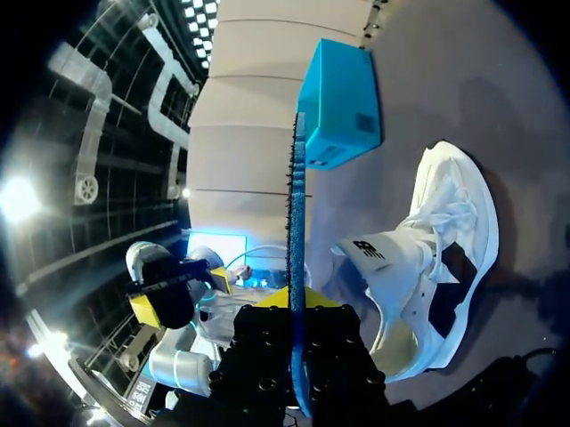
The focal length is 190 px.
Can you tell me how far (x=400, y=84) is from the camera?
0.839 feet

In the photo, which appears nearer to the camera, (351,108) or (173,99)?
(351,108)

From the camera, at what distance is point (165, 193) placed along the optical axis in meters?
4.681

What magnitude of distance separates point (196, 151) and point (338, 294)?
1.848m

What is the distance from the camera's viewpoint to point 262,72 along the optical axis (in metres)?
1.667

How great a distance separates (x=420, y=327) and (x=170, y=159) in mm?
6360

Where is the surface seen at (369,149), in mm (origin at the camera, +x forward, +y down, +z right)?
(389, -161, 164)

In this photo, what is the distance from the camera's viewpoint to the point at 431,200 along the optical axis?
5.35 inches

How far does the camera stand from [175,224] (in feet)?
17.420

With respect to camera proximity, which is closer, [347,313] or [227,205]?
[347,313]

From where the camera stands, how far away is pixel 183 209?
5.407 meters

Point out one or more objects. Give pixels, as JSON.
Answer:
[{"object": "insole", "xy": [297, 222]}]

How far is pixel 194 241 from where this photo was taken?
1771mm

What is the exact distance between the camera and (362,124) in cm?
33.7

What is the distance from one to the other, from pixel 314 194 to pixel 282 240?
1.245 m

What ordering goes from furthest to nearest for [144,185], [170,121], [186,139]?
[186,139]
[170,121]
[144,185]

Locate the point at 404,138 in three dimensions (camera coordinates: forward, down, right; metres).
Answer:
(0.274, -0.144, 0.191)

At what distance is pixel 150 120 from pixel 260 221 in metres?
4.660
